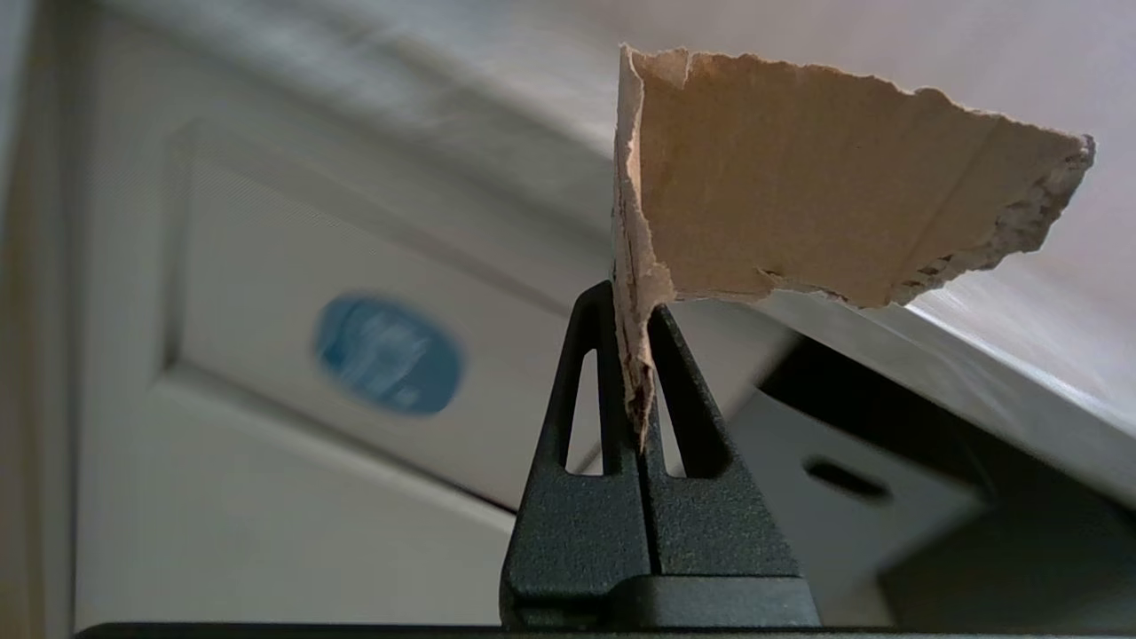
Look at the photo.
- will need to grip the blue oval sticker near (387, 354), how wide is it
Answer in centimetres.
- ~9.4 centimetres.
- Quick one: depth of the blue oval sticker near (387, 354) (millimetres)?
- ~365 millimetres.
